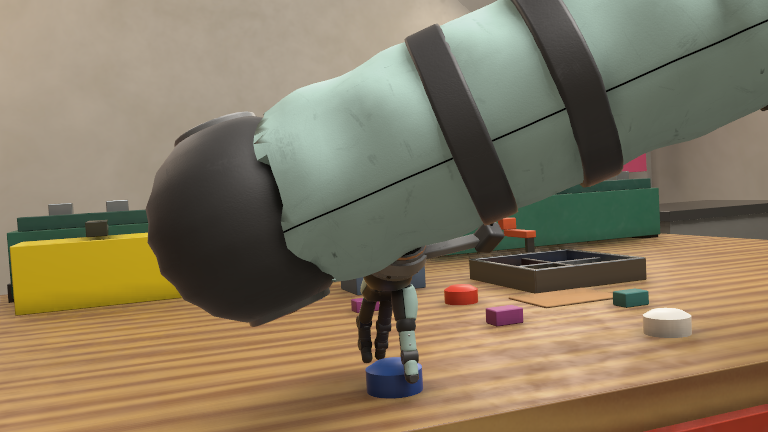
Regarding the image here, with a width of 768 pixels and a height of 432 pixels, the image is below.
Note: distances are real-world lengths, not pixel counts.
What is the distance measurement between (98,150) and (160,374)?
8.461 feet

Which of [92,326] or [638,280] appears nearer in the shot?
[92,326]

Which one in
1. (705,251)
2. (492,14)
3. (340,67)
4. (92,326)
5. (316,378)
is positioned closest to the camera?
(492,14)

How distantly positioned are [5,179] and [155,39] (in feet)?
2.963

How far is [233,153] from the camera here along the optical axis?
273 millimetres

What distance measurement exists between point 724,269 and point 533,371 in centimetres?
81.6

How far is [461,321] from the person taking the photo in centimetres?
99.5

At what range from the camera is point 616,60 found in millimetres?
247

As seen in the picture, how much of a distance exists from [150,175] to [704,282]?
102.06 inches

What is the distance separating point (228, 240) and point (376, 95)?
80 mm

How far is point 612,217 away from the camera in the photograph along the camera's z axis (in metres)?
1.996

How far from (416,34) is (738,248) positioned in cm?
164.7

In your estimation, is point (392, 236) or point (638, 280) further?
point (638, 280)

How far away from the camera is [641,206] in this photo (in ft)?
6.667

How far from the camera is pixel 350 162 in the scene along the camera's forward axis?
0.262m

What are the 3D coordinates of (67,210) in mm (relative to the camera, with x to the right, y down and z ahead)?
(-713, -12, 1548)

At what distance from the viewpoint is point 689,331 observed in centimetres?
83.1

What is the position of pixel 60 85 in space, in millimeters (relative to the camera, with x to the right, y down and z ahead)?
(-1434, -578, 3046)

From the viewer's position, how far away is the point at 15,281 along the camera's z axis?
1.280 meters

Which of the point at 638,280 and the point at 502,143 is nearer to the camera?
the point at 502,143

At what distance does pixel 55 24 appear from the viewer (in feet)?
9.955

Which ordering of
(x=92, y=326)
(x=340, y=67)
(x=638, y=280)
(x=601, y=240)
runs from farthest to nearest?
1. (x=340, y=67)
2. (x=601, y=240)
3. (x=638, y=280)
4. (x=92, y=326)

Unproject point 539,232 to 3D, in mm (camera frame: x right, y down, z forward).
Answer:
(432, 46, 1908)
